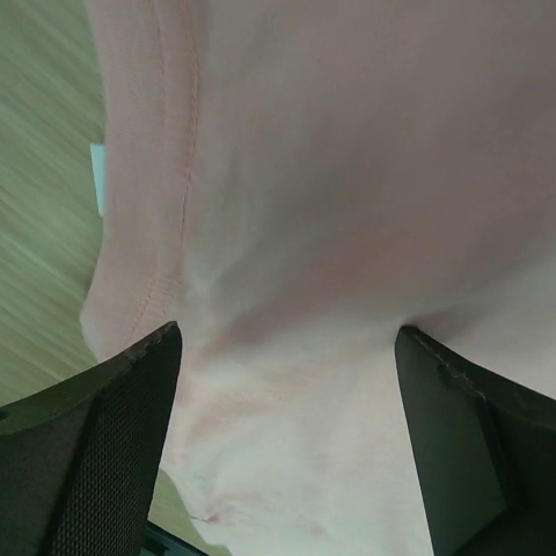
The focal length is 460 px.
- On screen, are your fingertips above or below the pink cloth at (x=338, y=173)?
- below
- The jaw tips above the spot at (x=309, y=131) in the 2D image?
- no
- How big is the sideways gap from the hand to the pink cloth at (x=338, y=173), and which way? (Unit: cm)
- 1.3 centimeters right
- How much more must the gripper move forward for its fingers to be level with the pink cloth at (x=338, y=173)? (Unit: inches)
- about 0.6 inches
